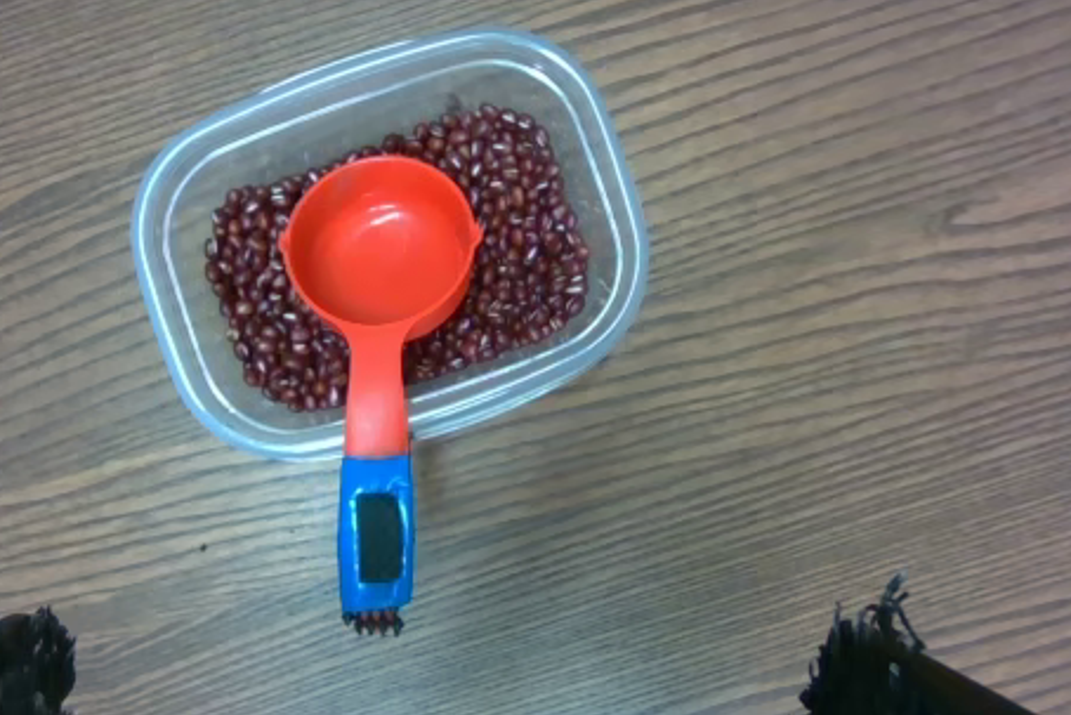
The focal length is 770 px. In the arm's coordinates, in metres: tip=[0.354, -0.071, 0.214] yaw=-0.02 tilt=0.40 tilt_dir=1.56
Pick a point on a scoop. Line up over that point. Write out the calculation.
Scoop: at (385, 234)
Spot straight below the gripper: (453, 448)
Error right in the image ≈ -0.025 m
Error up in the image ≈ 0.082 m
Image right, in the arm's axes = (cos(yaw), sin(yaw)) = (cos(-0.02), sin(-0.02)) = (1.000, -0.020)
Image up, in the arm's axes = (-sin(yaw), cos(yaw)) = (0.020, 1.000)
Move = error right × image right + error up × image up = -0.025 × (1.000, -0.020) + 0.082 × (0.020, 1.000) = (-0.023, 0.083) m
Goal = tip + move = (0.354, -0.071) + (-0.023, 0.083) = (0.331, 0.012) m
Length of the move = √((-0.023)² + 0.083²) = 0.086 m
Lined up already (within 0.02 m)? 0.086 ≥ 0.02, so no
